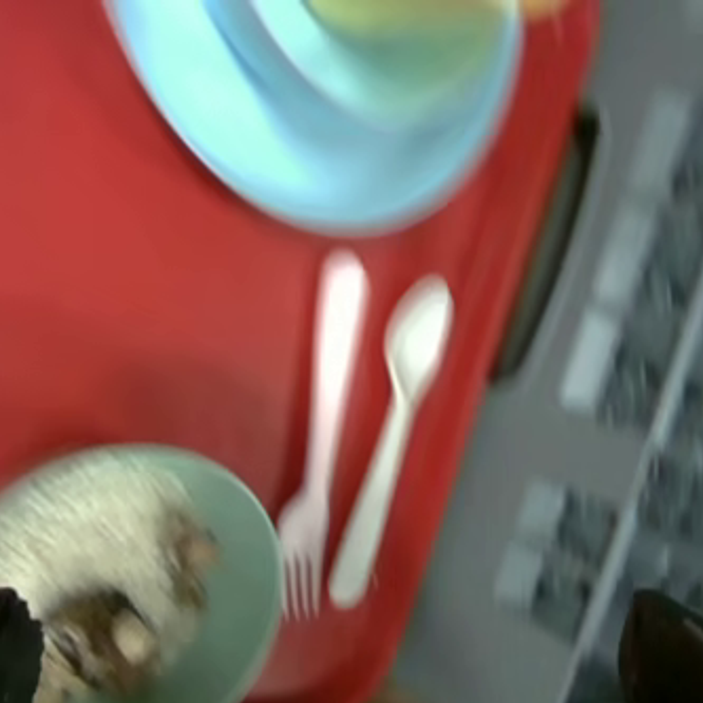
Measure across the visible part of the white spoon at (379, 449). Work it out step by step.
True span ≈ 16.1 cm
Edges: (331, 597), (436, 276)
Apparent span = √((436 - 331)² + (597 - 276)²) = 338 px
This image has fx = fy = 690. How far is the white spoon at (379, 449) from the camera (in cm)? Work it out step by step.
Depth = focal length · true span / apparent span = 690 · 16.1 / 338 = 32.9 cm
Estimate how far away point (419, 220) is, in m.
0.314
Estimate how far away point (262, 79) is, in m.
0.255
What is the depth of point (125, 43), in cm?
22.1
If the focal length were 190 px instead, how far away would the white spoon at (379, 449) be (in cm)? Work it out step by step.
Depth = focal length · true span / apparent span = 190 · 16.1 / 338 = 9.1 cm
